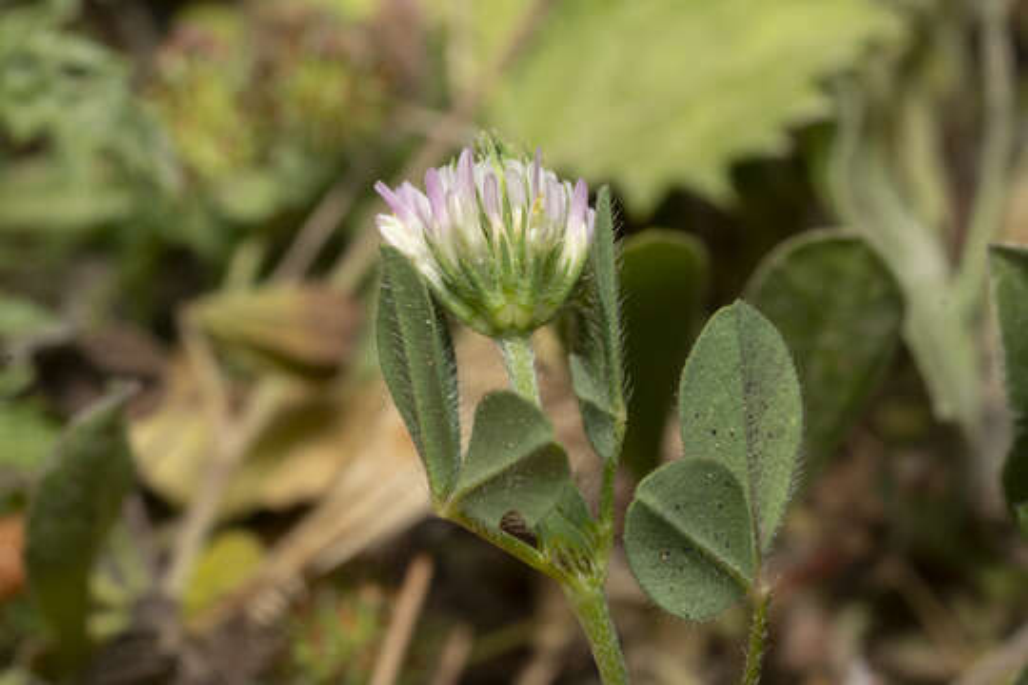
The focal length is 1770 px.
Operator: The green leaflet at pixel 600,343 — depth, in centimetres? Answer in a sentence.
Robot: The depth is 9.6 cm.
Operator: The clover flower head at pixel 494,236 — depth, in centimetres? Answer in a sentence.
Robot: The depth is 9.4 cm.
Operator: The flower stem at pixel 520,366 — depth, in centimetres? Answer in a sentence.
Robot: The depth is 9.5 cm.
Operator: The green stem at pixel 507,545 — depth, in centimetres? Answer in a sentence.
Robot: The depth is 9.3 cm.
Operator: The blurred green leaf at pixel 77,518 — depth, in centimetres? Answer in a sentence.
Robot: The depth is 12.2 cm.
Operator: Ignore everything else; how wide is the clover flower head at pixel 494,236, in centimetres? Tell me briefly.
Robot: The clover flower head at pixel 494,236: about 1.2 cm.
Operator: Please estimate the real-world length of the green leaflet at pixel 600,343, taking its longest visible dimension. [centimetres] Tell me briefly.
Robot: Best guess, 1.4 cm.
